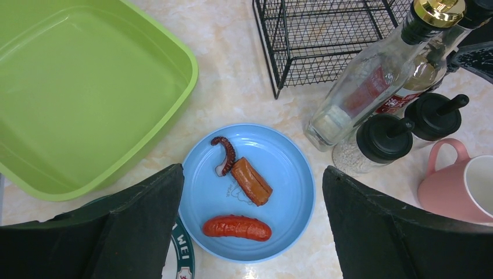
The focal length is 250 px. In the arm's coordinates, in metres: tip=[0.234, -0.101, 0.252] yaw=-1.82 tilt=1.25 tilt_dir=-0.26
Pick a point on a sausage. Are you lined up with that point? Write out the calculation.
Sausage: at (242, 226)
Going straight down, the gripper lands at: (242, 212)
Gap right in the picture ≈ 0.000 m
Gap up in the picture ≈ -0.021 m
Picture right, in the arm's axes = (cos(yaw), sin(yaw)) = (cos(-1.82), sin(-1.82)) = (-0.247, -0.969)
Picture up, in the arm's axes = (-sin(yaw), cos(yaw)) = (0.969, -0.247)
Move = gap right × picture right + gap up × picture up = 0.000 × (-0.247, -0.969) + (-0.021) × (0.969, -0.247) = (-0.020, 0.005) m
Target = tip + move = (0.234, -0.101) + (-0.020, 0.005) = (0.214, -0.096) m
Distance to move = √((-0.020)² + 0.005²) = 0.021 m
Lined up (within 0.02 m)? 0.021 ≥ 0.02, so no
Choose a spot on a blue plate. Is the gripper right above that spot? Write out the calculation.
Blue plate: at (213, 197)
Going straight down, the gripper lands at: (242, 212)
Gap right in the picture ≈ -0.044 m
Gap up in the picture ≈ 0.022 m
Picture right, in the arm's axes = (cos(yaw), sin(yaw)) = (cos(-1.82), sin(-1.82)) = (-0.247, -0.969)
Picture up, in the arm's axes = (-sin(yaw), cos(yaw)) = (0.969, -0.247)
Move = gap right × picture right + gap up × picture up = -0.044 × (-0.247, -0.969) + 0.022 × (0.969, -0.247) = (0.032, 0.037) m
Target = tip + move = (0.234, -0.101) + (0.032, 0.037) = (0.266, -0.064) m
Distance to move = √(0.032² + 0.037²) = 0.049 m
Lined up (within 0.02 m)? 0.049 ≥ 0.02, so no
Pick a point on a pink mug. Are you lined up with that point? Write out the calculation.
Pink mug: at (456, 187)
Going straight down, the gripper lands at: (242, 212)
Gap right in the picture ≈ 0.269 m
Gap up in the picture ≈ 0.025 m
Picture right, in the arm's axes = (cos(yaw), sin(yaw)) = (cos(-1.82), sin(-1.82)) = (-0.247, -0.969)
Picture up, in the arm's axes = (-sin(yaw), cos(yaw)) = (0.969, -0.247)
Move = gap right × picture right + gap up × picture up = 0.269 × (-0.247, -0.969) + 0.025 × (0.969, -0.247) = (-0.042, -0.267) m
Target = tip + move = (0.234, -0.101) + (-0.042, -0.267) = (0.192, -0.368) m
Distance to move = √((-0.042)² + (-0.267)²) = 0.270 m
Lined up (within 0.02 m)? 0.270 ≥ 0.02, so no
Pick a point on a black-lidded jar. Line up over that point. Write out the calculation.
Black-lidded jar: at (377, 143)
Going straight down, the gripper lands at: (242, 212)
Gap right in the picture ≈ 0.160 m
Gap up in the picture ≈ 0.072 m
Picture right, in the arm's axes = (cos(yaw), sin(yaw)) = (cos(-1.82), sin(-1.82)) = (-0.247, -0.969)
Picture up, in the arm's axes = (-sin(yaw), cos(yaw)) = (0.969, -0.247)
Move = gap right × picture right + gap up × picture up = 0.160 × (-0.247, -0.969) + 0.072 × (0.969, -0.247) = (0.030, -0.173) m
Target = tip + move = (0.234, -0.101) + (0.030, -0.173) = (0.264, -0.274) m
Distance to move = √(0.030² + (-0.173)²) = 0.176 m
Already lined up (within 0.02 m)? 0.176 ≥ 0.02, so no
